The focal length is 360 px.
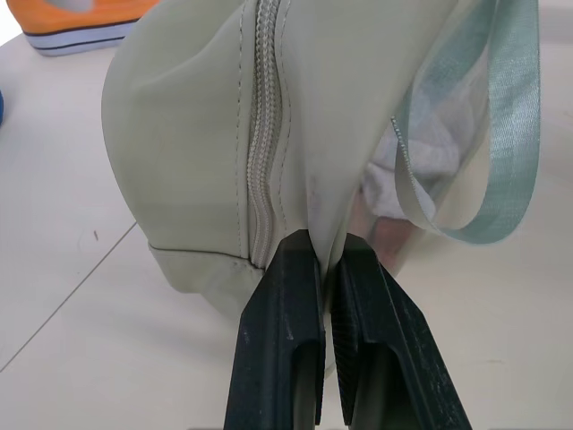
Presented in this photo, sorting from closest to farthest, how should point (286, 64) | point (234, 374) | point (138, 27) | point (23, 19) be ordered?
point (234, 374) → point (286, 64) → point (138, 27) → point (23, 19)

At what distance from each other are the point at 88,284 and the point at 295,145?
0.213 meters

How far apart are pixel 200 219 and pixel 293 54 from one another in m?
0.064

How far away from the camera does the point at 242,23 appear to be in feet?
0.281

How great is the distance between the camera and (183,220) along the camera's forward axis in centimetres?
12.5

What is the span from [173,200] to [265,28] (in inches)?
2.48

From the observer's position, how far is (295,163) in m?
0.096

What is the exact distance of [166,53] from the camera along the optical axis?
0.352ft

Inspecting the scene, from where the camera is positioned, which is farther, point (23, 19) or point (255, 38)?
point (23, 19)

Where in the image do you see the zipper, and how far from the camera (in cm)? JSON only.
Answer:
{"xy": [260, 142], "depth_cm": 9.8}

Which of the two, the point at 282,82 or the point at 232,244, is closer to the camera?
the point at 282,82

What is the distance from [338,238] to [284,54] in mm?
45

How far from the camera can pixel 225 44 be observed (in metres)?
0.089

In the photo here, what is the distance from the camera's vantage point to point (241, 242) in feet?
0.401

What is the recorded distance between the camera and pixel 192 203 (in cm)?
11.8

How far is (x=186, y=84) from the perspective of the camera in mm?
98

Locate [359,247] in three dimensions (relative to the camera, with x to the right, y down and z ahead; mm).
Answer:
(15, 7, 75)

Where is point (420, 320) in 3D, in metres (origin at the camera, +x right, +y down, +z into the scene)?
(0.024, 0.019, 0.065)
